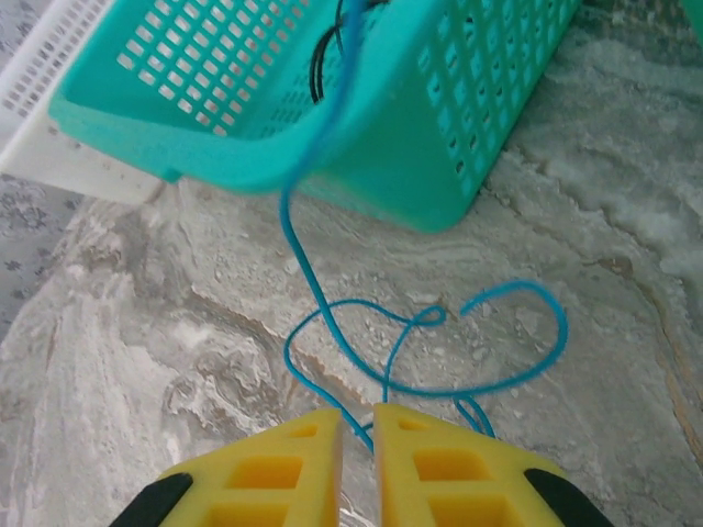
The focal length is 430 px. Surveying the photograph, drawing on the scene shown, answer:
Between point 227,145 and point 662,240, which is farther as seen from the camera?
point 662,240

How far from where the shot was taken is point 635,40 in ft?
0.567

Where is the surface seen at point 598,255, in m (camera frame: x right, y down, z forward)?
(0.085, -0.003, 0.147)

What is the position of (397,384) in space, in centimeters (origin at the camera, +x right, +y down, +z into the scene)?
(1.7, 4.8, 16.9)

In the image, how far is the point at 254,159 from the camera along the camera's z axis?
0.094 metres

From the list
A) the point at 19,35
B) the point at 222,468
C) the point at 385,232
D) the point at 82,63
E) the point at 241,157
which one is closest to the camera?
the point at 222,468

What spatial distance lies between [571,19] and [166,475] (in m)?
0.223

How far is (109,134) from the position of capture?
158 mm

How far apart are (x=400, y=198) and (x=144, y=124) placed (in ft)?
0.293

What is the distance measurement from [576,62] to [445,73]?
0.335ft

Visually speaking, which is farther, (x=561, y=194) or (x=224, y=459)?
(x=561, y=194)

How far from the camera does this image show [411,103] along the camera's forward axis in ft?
0.363

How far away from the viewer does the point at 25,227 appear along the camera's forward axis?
0.475m

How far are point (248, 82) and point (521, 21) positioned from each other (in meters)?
0.212

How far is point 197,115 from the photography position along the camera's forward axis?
28.9 centimetres

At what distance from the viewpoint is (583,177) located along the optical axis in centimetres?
16.2

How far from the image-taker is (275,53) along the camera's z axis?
0.311 meters

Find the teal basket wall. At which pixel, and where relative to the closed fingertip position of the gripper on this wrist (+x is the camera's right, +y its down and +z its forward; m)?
(363,166), offset (0.002, -0.062, 0.023)
